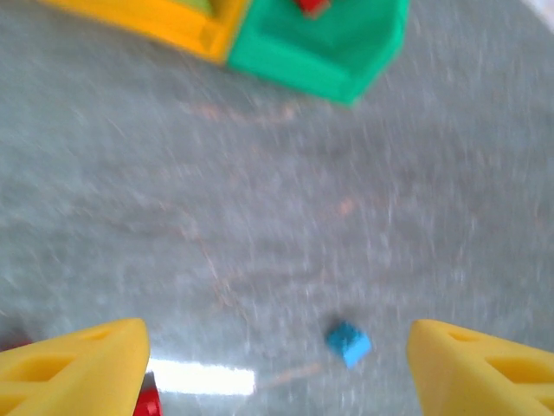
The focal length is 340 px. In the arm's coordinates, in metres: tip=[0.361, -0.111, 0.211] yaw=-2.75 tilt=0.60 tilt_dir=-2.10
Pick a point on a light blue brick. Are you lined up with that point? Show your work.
Light blue brick: at (348, 343)
Going straight down, the gripper lands at: (158, 231)
Offset right in the image: about 0.166 m
Offset up in the image: about -0.122 m
Image right, in the arm's axes = (cos(yaw), sin(yaw)) = (cos(-2.75), sin(-2.75)) = (-0.924, -0.382)
Image up, in the arm's axes = (-sin(yaw), cos(yaw)) = (0.382, -0.924)
Move = offset right * image right + offset up * image up = 0.166 * (-0.924, -0.382) + (-0.122) * (0.382, -0.924) = (-0.200, 0.049) m
Target = tip + move = (0.361, -0.111) + (-0.200, 0.049) = (0.161, -0.062) m
Distance to move = sqrt((-0.200)^2 + 0.049^2) = 0.206 m
Lined up (within 0.02 m)? 0.206 >= 0.02, so no
